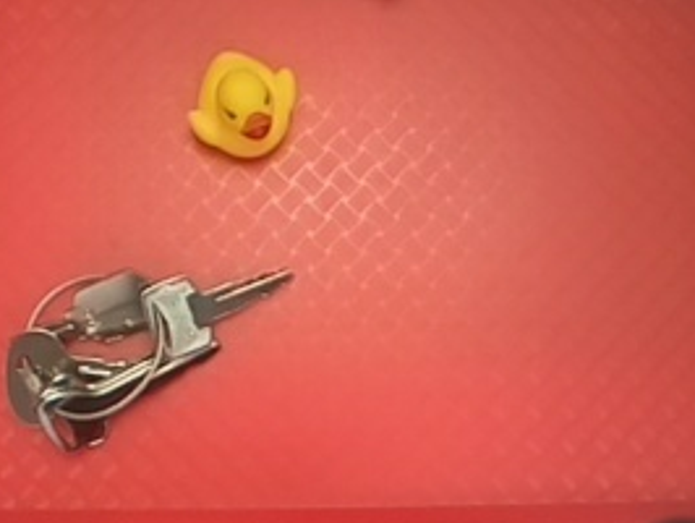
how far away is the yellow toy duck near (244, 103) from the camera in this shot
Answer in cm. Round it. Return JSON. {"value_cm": 28}
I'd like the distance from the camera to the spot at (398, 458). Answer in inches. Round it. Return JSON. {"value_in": 11}
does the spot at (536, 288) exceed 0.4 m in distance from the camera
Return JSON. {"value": false}
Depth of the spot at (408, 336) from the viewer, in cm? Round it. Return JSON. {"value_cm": 29}
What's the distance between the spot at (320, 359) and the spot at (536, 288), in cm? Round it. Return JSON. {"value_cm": 8}
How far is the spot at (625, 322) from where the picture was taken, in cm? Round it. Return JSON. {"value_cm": 29}
